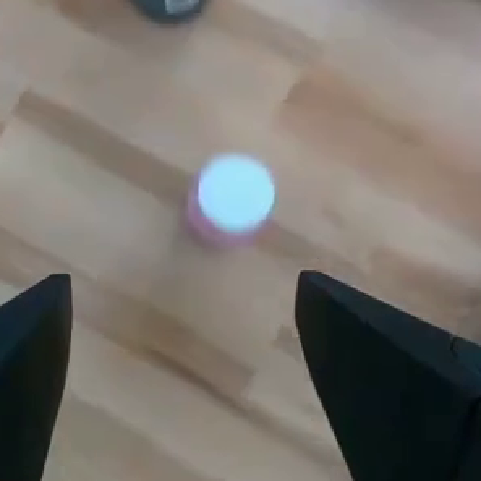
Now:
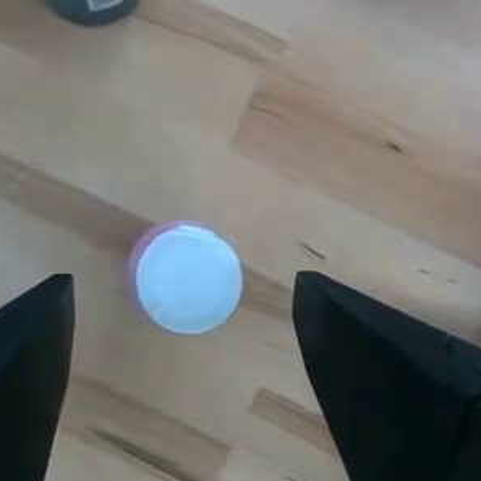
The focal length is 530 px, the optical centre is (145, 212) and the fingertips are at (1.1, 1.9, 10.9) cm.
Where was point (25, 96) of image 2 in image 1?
[108, 77]
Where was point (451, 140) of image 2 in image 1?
[460, 134]
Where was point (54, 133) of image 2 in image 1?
[130, 108]
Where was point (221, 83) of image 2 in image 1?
[267, 77]
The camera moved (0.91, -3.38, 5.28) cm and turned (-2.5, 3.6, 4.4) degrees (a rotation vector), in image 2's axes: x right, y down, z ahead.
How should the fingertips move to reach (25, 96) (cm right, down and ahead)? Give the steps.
Same point in image 1: (108, 77)
Lens distortion: small
With the camera's turn undone = (108, 77) rotated by (2.5, -3.6, -4.4) degrees = (62, 56)
Shift in y = 56 - 96 = -40 px
Pixels from centre = 56 - 212 = -156 px
Depth = (focal length * move down - pixels from centre * move ahead) / shift = (530 * (-3.38) - (-156) * 5.28) / (-40) = (-1791.4 - (-823.68)) / (-40) = -967.72 / (-40) = 24.2 cm
Right of the camera = (x - centre x) * depth / focal length = (25 - 145) * 24.2 / 530 = -5.5 cm
Down from the camera = (y - centre y) * depth / focal length = (96 - 212) * 24.2 / 530 = -5.3 cm
Offset = (right, down, depth) - fingertips = (-5.5, -5.3, 24.2) - (1.1, 1.9, 10.9) = (-6.6, -7.2, 13.3) cm
Between the fingers? no
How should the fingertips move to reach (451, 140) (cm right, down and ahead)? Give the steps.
Same point in image 1: (460, 134)
Lens distortion: small
With the camera's turn undone = (460, 134) rotated by (2.5, -3.6, -4.4) degrees = (411, 91)
Shift in y = 91 - 140 = -49 px
Pixels from centre = 91 - 212 = -121 px
Depth = (focal length * move down - pixels from centre * move ahead) / shift = (530 * (-3.38) - (-121) * 5.28) / (-49) = (-1791.4 - (-638.88)) / (-49) = -1152.52 / (-49) = 23.5 cm
Right of the camera = (x - centre x) * depth / focal length = (451 - 145) * 23.5 / 530 = 13.6 cm
Down from the camera = (y - centre y) * depth / focal length = (140 - 212) * 23.5 / 530 = -3.2 cm
Offset = (right, down, depth) - fingertips = (13.6, -3.2, 23.5) - (1.1, 1.9, 10.9) = (12.5, -5.1, 12.6) cm
Between the fingers? no
